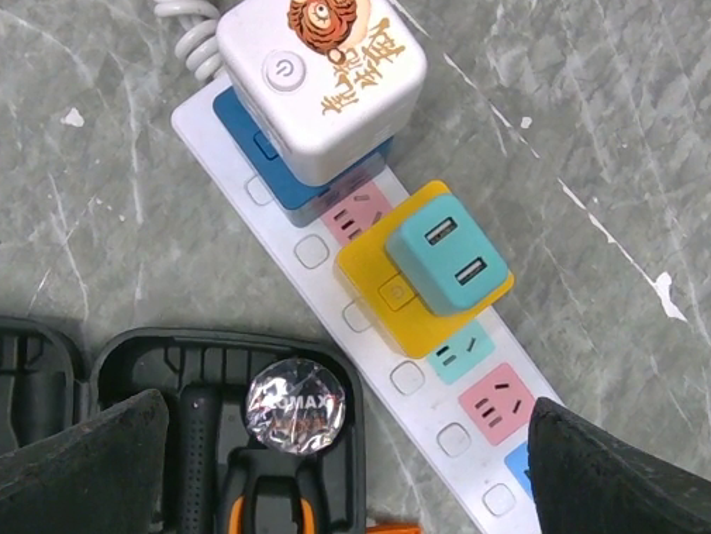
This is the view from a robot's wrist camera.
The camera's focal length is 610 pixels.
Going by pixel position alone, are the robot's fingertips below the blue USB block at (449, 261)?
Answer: Yes.
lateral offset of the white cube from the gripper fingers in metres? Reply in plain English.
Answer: I need to move sideways to line up with the white cube, and the move is 0.012 m left.
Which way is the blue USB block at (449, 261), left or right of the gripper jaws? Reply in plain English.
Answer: Compared with the jaws, the blue USB block at (449, 261) is off to the right.
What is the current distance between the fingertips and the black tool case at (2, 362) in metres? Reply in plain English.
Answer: Distance from the fingertips to the black tool case: 0.263 m.
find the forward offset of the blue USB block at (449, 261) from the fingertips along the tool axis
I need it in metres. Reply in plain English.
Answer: The forward distance from the fingertips along the gripper's axis to the blue USB block at (449, 261) is 0.080 m.
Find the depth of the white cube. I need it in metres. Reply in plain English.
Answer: Relative to the camera, the white cube sits at a depth of 0.201 m.
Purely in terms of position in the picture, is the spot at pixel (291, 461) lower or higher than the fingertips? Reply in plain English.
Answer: The spot at pixel (291, 461) is lower in the picture.
